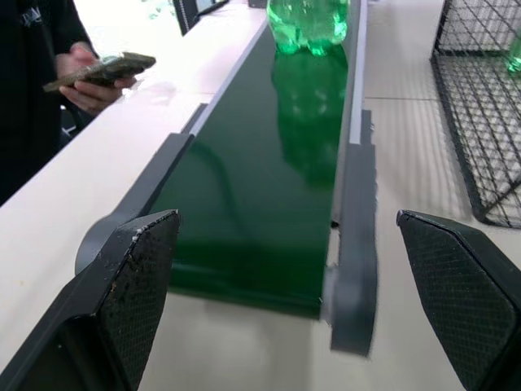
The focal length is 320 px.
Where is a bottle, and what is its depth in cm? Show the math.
Location: (313, 24)
Opposite edges: (271, 27), (347, 27)
Size in the image = 347 - 271 = 76 px
Physical size ≈ 5.8 cm
Distance = focal length × physical size / size in the image = 320 × 5.8 / 76 = 24.4 cm
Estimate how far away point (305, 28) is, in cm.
23.7
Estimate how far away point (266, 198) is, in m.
0.142
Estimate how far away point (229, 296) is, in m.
0.110
